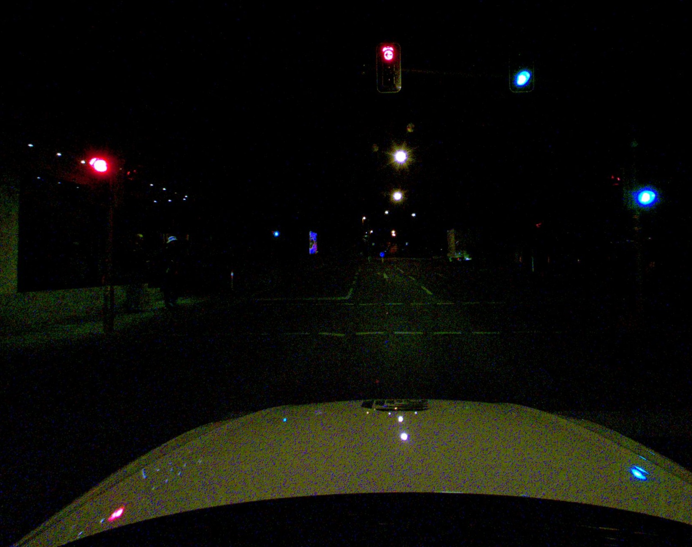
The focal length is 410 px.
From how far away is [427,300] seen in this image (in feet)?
38.9

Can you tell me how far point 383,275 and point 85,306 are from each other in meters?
14.7

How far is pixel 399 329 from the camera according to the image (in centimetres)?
766

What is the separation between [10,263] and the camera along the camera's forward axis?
791cm

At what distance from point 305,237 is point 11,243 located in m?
57.8

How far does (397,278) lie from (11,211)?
50.8ft

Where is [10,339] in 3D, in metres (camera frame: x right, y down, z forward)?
(-5.44, 1.04, 7.45)

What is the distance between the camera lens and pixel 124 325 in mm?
8639

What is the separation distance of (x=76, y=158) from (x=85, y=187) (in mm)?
1750

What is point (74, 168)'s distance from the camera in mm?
8822

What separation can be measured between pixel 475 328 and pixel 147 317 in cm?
704

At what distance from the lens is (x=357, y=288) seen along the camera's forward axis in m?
16.0

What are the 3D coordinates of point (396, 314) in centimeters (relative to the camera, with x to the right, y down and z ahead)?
(121, 93, 948)

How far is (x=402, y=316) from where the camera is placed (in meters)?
9.20

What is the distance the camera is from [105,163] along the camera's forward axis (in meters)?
7.78

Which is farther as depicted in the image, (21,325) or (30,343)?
(21,325)

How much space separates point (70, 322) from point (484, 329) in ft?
27.0

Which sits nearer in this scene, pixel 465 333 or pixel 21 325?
pixel 465 333

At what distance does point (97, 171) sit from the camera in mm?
8945

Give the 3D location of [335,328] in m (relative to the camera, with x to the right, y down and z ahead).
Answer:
(-0.17, 1.04, 7.97)
